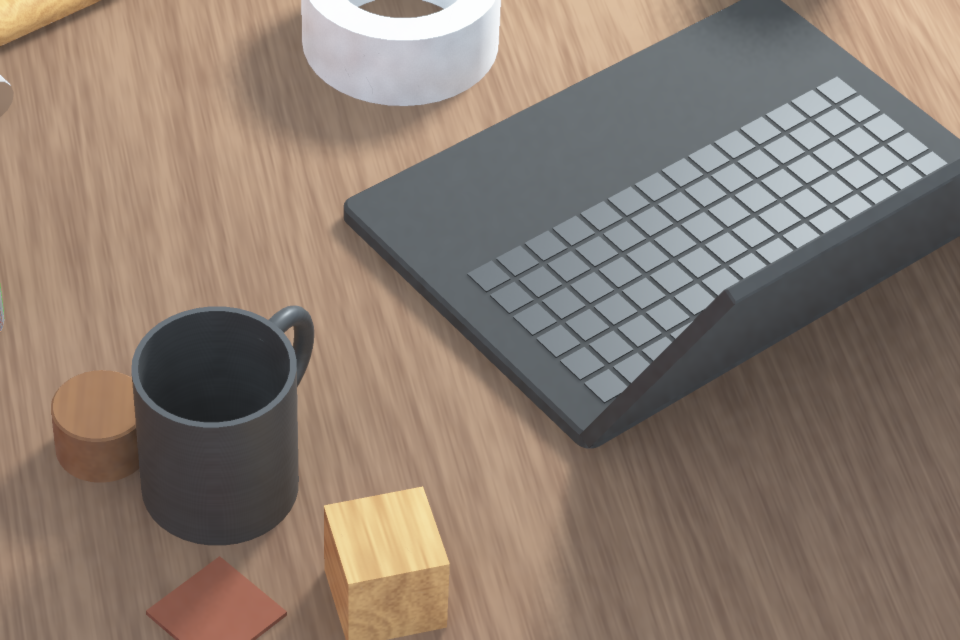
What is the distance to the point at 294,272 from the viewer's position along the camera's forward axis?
1435 millimetres

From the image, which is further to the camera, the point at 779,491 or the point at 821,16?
the point at 821,16

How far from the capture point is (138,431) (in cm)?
128.5

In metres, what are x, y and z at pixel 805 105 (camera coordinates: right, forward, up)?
(0.180, 1.521, 0.119)

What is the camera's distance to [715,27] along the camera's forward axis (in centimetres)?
156.5

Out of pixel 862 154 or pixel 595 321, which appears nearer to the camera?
pixel 595 321

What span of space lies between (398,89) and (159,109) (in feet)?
0.436

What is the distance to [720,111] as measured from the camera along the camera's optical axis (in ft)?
4.974

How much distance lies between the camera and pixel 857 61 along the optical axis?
154.9 centimetres

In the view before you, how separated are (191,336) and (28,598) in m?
0.145

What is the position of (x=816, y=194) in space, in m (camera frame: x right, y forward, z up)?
(0.181, 1.473, 0.067)

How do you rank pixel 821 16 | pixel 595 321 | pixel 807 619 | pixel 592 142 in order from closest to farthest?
1. pixel 807 619
2. pixel 595 321
3. pixel 592 142
4. pixel 821 16

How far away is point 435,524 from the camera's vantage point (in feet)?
4.135

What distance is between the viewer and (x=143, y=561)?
1299 millimetres

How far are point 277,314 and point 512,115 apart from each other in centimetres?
25.5

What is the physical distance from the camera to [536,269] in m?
1.426

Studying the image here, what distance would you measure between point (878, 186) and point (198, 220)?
36.5 centimetres
